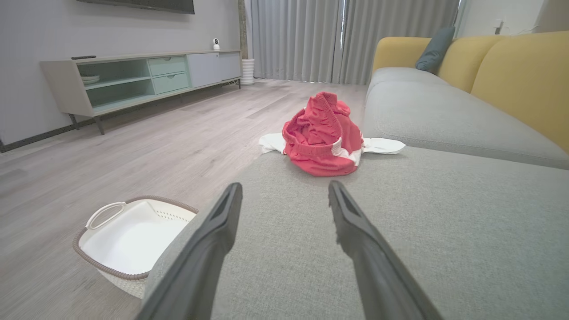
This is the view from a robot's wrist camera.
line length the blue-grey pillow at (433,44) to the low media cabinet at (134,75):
9.0 feet
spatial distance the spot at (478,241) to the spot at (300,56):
13.1 feet
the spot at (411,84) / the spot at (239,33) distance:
9.4 feet
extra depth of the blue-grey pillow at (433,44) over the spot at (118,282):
5.2 feet
